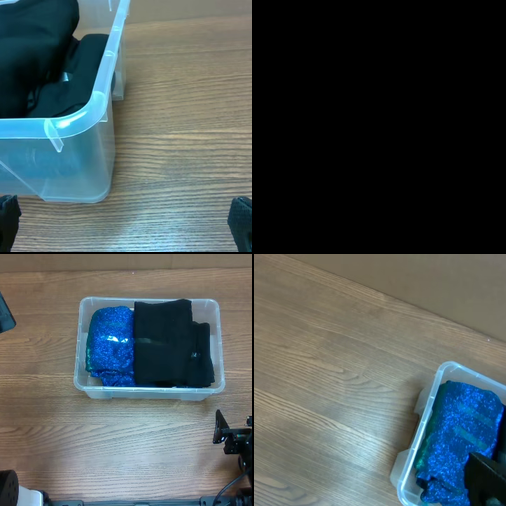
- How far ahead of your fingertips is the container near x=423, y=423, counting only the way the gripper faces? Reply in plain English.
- Measured along the approach axis, the fingertips are short of the container near x=423, y=423 by 0.262 m.
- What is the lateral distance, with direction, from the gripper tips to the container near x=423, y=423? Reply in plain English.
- Laterally, the container near x=423, y=423 lies away from the gripper tips by 0.125 m to the right.
